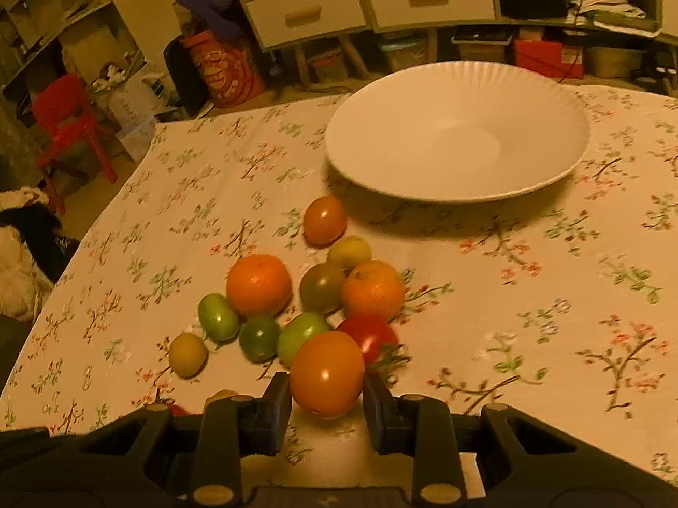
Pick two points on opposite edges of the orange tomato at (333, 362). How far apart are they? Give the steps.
Real size ≈ 3.4 cm
Edges: (312, 413), (345, 333)
Size in pixels = √((345 - 312)² + (413 - 333)²) = 87 px
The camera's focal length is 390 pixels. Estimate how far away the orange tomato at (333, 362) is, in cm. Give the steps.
Depth = focal length × real size / size in pixels = 390 × 3.4 / 87 = 15.2 cm
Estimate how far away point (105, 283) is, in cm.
33.8
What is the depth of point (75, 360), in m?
0.290
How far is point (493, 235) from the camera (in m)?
0.228
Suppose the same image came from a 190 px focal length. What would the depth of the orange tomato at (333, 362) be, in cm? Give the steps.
Depth = focal length × real size / size in pixels = 190 × 3.4 / 87 = 7.4 cm
